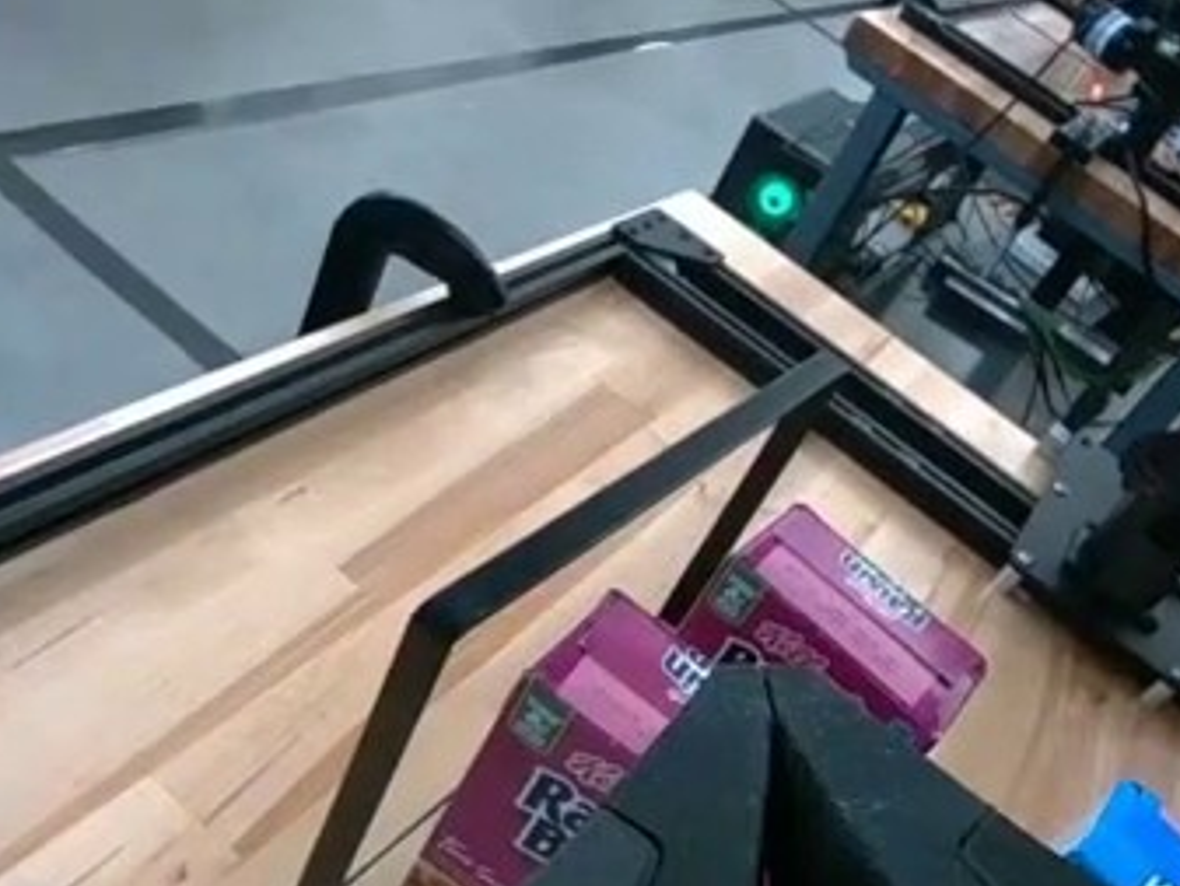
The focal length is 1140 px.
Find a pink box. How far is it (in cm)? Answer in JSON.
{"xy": [807, 607], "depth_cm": 30.8}
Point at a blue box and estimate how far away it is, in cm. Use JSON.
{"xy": [1132, 849], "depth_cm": 29.4}
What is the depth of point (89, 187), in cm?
205.5
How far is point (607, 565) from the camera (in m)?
0.545
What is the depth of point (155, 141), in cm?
224.6
